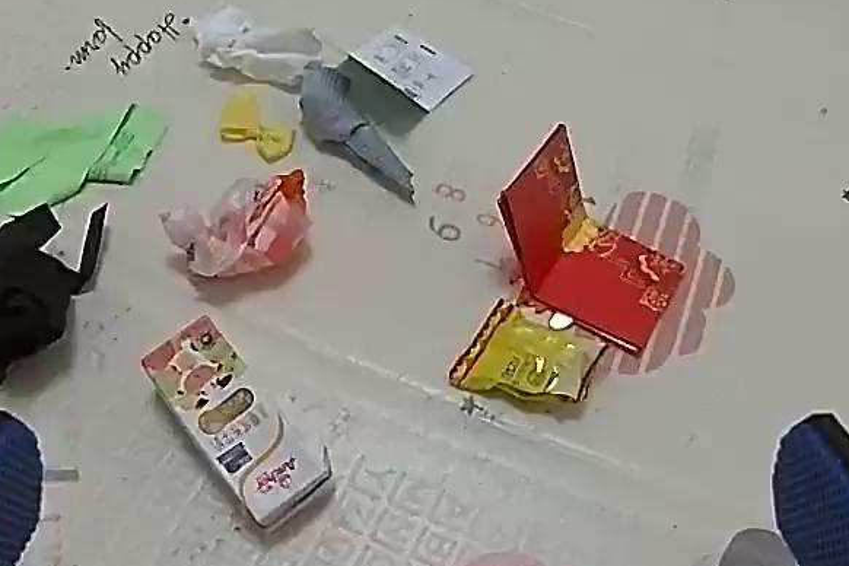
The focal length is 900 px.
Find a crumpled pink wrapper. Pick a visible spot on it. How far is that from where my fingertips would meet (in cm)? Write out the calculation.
Where the fingertips would meet: pixel (414, 420), depth ≈ 12.9 cm
Crumpled pink wrapper: pixel (242, 231), depth ≈ 55.2 cm
Forward = object depth − fingertip depth = 55.2 − 12.9 = 42.3 cm
Right of the fingertips ≈ -10.3 cm
Down from the fingertips ≈ 0.0 cm
Straight-line distance = √(forward² + right² + down²) = √(42.3² + (-10.3)² + 0.0²) = 43.5 cm
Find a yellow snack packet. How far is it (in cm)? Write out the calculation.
Location: (530, 355)
Edge pixels: (472, 339), (590, 383)
Apparent span = √((590 − 472)² + (383 − 339)²) = 126 px
True span ≈ 7.7 cm
Distance = focal length × true span ÷ apparent span = 900 × 7.7 ÷ 126 = 55.0 cm
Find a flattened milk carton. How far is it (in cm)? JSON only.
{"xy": [238, 442], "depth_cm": 46.7}
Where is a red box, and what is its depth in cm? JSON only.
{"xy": [592, 257], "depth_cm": 61.1}
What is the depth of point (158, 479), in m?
0.488
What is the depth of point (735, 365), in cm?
56.0
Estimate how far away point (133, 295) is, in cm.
56.8
